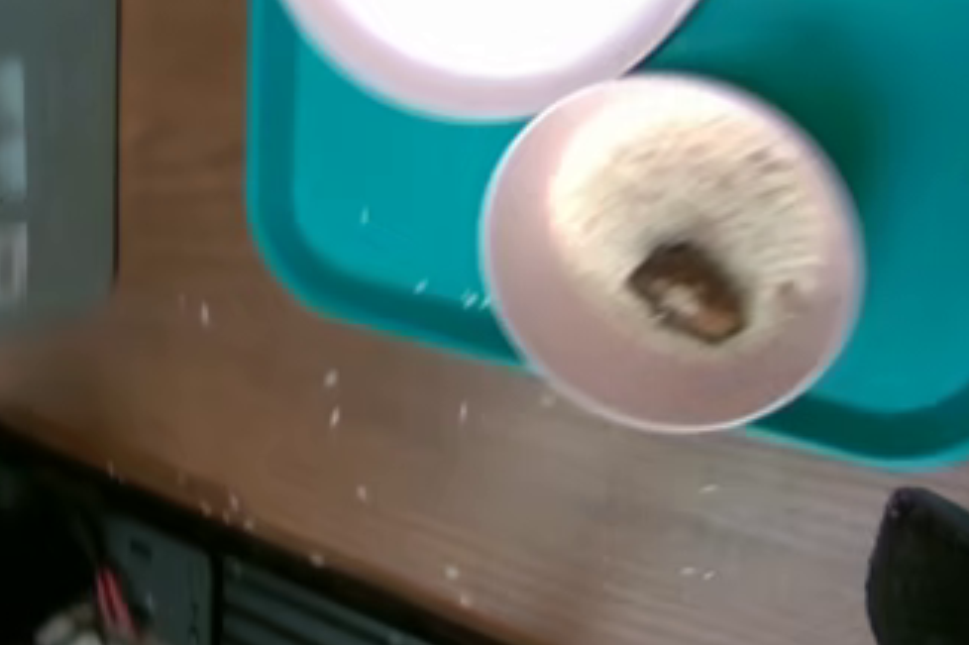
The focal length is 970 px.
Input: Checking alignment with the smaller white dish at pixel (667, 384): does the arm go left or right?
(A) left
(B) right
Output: (B)
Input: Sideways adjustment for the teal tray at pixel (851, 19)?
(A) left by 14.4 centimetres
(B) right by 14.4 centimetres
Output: (B)
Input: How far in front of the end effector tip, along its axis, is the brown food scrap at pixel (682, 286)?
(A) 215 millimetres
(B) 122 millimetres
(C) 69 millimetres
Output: (A)
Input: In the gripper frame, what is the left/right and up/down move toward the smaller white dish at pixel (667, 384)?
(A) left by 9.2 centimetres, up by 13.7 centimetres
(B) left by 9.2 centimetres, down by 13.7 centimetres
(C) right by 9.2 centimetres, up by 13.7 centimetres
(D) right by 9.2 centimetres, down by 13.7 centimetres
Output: (D)
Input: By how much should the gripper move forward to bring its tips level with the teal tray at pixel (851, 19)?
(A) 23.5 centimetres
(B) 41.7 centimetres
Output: (A)
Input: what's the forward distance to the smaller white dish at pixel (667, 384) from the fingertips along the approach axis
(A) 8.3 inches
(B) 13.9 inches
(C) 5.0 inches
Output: (A)
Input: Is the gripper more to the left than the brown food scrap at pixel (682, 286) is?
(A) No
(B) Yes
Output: (B)
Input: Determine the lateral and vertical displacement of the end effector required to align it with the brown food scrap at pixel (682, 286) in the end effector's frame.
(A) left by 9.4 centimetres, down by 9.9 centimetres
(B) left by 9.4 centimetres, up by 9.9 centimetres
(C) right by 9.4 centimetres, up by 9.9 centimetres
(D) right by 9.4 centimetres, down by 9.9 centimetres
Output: (D)
